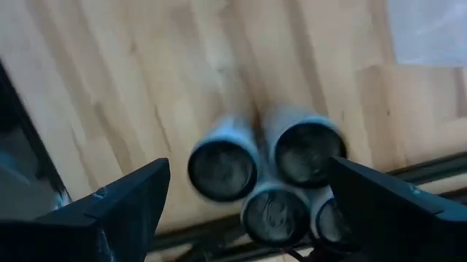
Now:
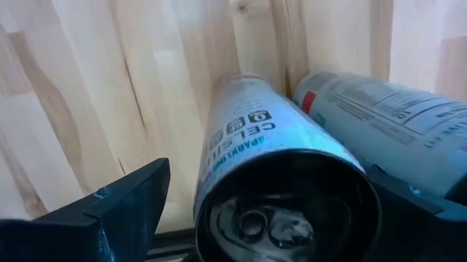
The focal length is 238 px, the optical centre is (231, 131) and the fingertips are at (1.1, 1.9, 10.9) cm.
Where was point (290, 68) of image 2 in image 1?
[256, 101]
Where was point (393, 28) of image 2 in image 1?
[318, 67]
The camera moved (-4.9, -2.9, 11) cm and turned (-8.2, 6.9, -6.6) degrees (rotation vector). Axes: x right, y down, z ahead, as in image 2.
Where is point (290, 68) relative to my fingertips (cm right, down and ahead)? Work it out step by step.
Match in image 1: (256, 101)
Lens distortion: small
Without the rotation = (256, 101) rotated by (8.2, -6.9, 6.6) degrees = (233, 67)
Shift in x = 233 - 290 = -57 px
Pixels from centre = 233 - 231 = 2 px
Depth = (focal length * move right - pixels from centre * move ahead) / shift = (238 * (-4.9) - 2 * 11) / (-57) = (-1166.2 - 22) / (-57) = -1188.2 / (-57) = 20.8 cm
Right of the camera = (x - centre x) * depth / focal length = (290 - 231) * 20.8 / 238 = 5.2 cm
Down from the camera = (y - centre y) * depth / focal length = (68 - 131) * 20.8 / 238 = -5.5 cm
Offset = (right, down, depth) - fingertips = (5.2, -5.5, 20.8) - (1.1, 1.9, 10.9) = (4.1, -7.4, 9.9) cm
Between the fingers? no
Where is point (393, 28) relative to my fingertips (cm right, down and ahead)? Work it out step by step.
Match in image 1: (318, 67)
Lens distortion: small
Without the rotation = (318, 67) rotated by (8.2, -6.9, 6.6) degrees = (299, 41)
Shift in x = 299 - 393 = -94 px
Pixels from centre = 299 - 231 = 68 px
Depth = (focal length * move right - pixels from centre * move ahead) / shift = (238 * (-4.9) - 68 * 11) / (-94) = (-1166.2 - 748) / (-94) = -1914.2 / (-94) = 20.4 cm
Right of the camera ~ 14.1 cm
Down from the camera ~ -9.0 cm
Offset = (right, down, depth) - fingertips = (14.1, -9.0, 20.4) - (1.1, 1.9, 10.9) = (13.0, -10.9, 9.5) cm
Between the fingers? no
